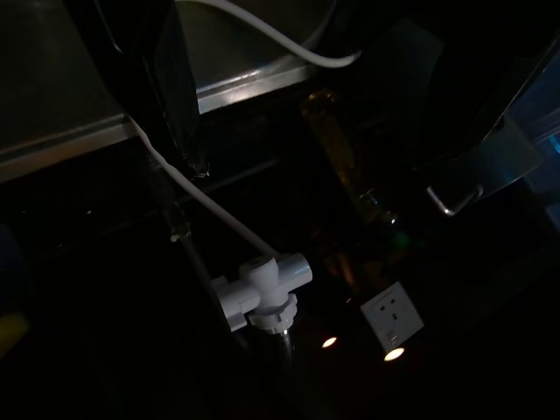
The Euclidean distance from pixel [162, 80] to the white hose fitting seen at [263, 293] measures 23 centimetres.
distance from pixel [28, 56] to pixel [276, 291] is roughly 38 centimetres
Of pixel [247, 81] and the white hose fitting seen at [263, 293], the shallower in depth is the white hose fitting seen at [263, 293].
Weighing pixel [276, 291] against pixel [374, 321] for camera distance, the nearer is pixel [276, 291].
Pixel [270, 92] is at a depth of 48 centimetres.
